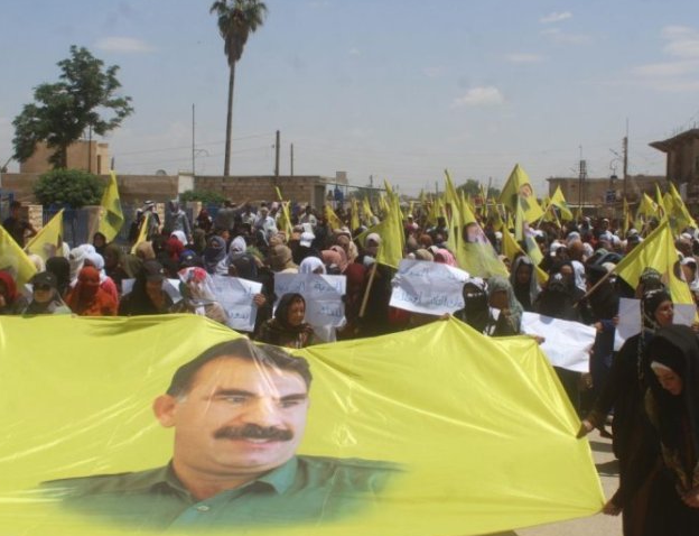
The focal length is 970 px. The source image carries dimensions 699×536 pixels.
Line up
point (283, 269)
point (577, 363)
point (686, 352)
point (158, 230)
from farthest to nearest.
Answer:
1. point (158, 230)
2. point (283, 269)
3. point (577, 363)
4. point (686, 352)

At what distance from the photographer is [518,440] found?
4.90 m

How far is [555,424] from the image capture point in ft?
16.5

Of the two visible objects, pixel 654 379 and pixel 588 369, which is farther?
pixel 588 369

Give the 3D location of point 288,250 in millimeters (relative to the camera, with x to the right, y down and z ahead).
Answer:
(-587, -167, 9371)

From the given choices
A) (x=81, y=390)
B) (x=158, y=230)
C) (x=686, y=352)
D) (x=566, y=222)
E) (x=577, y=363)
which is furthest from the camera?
(x=566, y=222)

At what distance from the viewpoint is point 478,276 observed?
402 inches

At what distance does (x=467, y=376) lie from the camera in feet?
17.6

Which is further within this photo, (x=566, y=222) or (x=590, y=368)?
(x=566, y=222)

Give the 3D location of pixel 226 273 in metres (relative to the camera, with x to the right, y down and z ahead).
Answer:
(-1.39, 0.06, 11.03)

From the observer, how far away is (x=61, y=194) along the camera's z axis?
97.5 feet

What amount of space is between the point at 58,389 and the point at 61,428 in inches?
14.9

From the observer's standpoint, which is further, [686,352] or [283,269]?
[283,269]

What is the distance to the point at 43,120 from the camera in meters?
47.5

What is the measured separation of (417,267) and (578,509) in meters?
4.12

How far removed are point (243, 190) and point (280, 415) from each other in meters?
41.7

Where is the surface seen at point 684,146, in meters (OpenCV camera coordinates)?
(22.00, -7.97, 63.90)

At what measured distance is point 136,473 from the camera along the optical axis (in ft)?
15.0

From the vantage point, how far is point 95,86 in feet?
154

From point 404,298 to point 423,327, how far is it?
2472 mm

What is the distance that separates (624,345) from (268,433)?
1909 mm

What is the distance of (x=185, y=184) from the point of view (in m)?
44.9

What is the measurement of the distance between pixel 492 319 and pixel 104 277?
335cm
